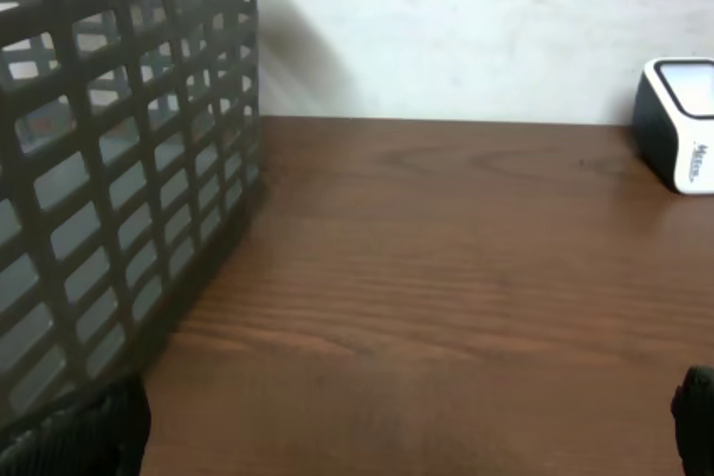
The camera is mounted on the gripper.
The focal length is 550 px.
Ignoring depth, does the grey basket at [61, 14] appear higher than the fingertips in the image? Yes.
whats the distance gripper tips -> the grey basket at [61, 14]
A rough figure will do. 0.19 meters.
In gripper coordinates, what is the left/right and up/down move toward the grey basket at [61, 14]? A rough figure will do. 0.12 meters to the left / 0.05 meters up.
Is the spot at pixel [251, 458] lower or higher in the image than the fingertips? Lower.
